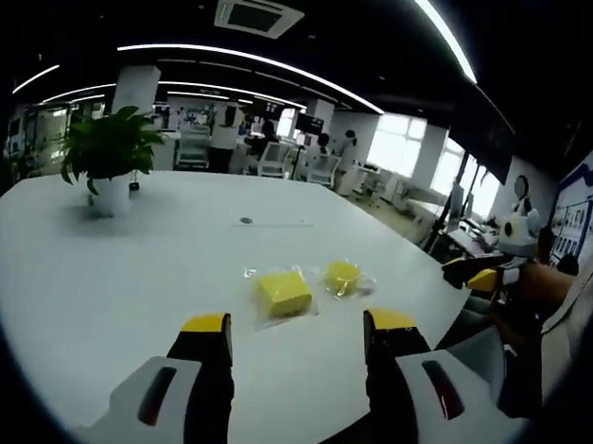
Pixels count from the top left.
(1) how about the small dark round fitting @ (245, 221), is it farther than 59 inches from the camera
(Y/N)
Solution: N
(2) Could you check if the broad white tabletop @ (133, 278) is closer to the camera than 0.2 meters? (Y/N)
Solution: N
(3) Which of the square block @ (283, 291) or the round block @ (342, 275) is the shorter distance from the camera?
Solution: the square block
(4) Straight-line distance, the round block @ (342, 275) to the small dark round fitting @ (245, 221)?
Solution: roughly 357 millimeters
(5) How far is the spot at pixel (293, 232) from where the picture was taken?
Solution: roughly 646 millimeters
